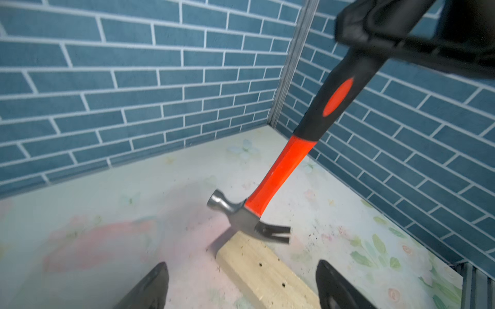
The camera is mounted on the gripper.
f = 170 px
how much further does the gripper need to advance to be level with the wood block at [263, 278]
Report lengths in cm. Approx. 12.3 centimeters.
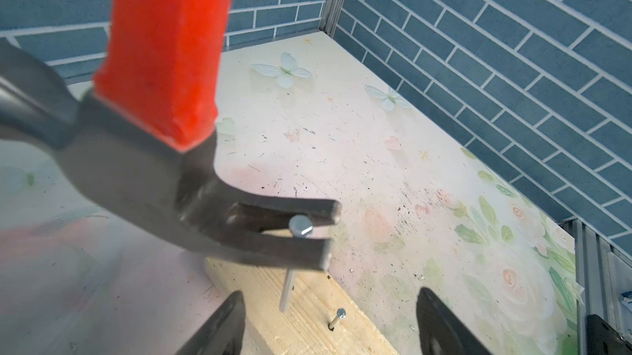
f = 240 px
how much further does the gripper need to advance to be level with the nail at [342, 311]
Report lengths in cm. Approx. 7.5 centimeters.
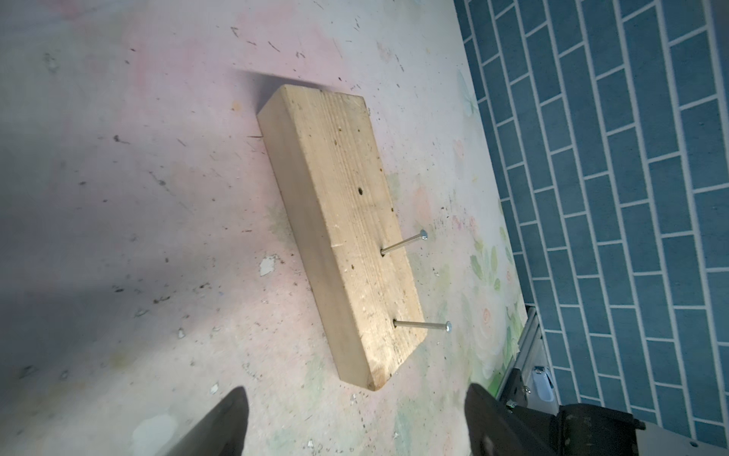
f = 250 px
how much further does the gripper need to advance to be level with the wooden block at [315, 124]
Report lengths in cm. Approx. 12.9 centimeters.
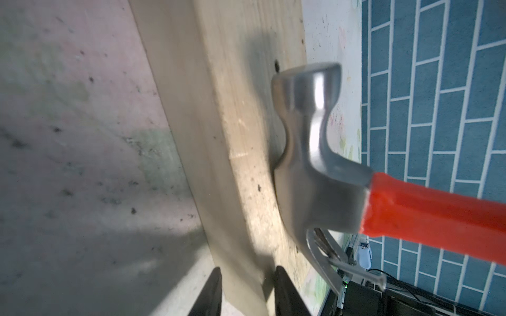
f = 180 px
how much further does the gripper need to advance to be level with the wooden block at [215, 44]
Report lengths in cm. Approx. 0.7 centimeters.
